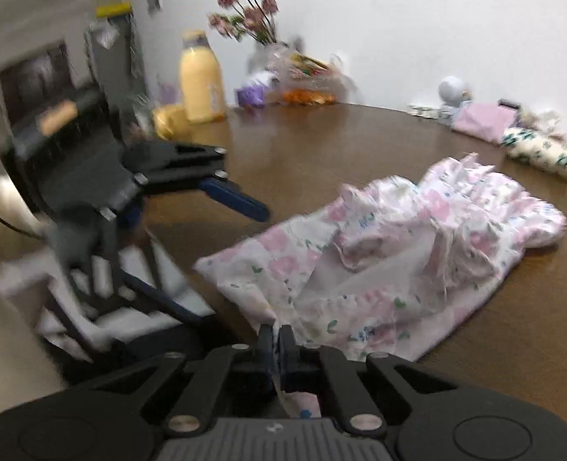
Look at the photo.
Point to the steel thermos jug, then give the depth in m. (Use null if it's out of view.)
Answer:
null
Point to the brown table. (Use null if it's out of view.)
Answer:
x=318, y=141
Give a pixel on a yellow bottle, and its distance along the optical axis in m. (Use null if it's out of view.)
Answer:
x=200, y=84, 0.873 m
